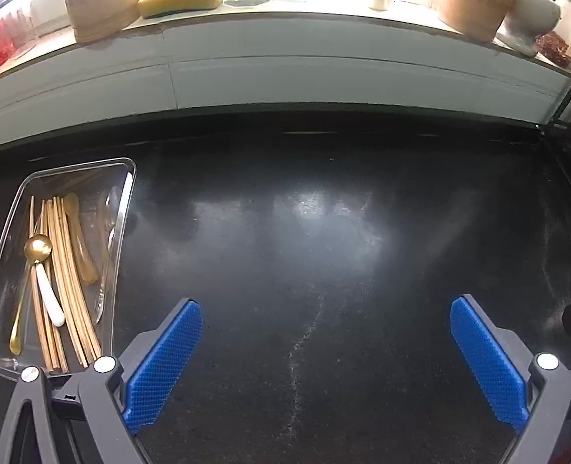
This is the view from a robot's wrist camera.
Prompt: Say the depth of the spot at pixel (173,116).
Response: 38.8 centimetres

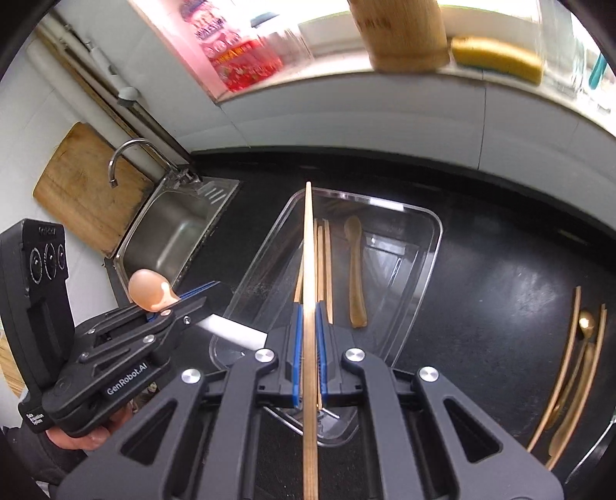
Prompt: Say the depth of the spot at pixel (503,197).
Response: 22.9 centimetres

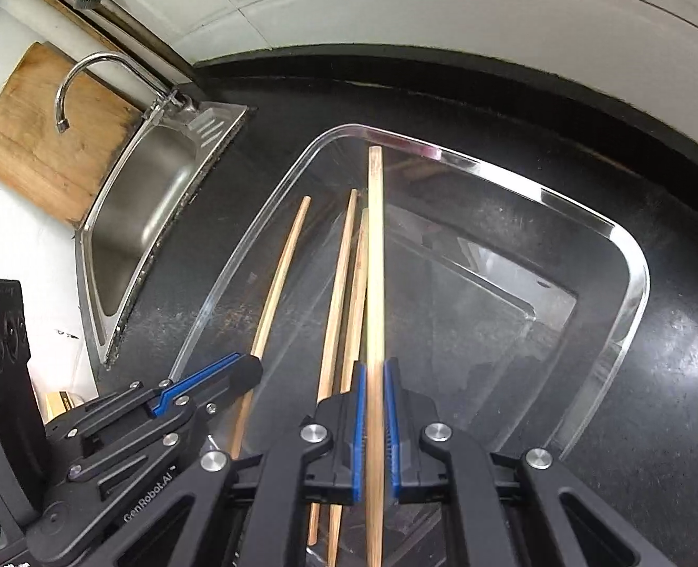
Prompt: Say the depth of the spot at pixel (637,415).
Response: 10.6 centimetres

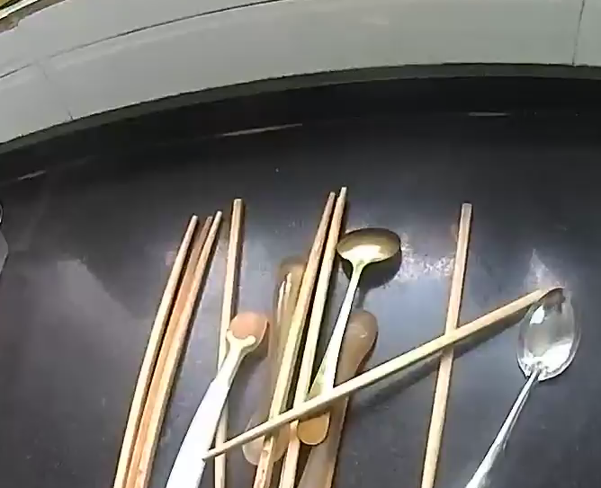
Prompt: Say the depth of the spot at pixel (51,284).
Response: 43.3 centimetres

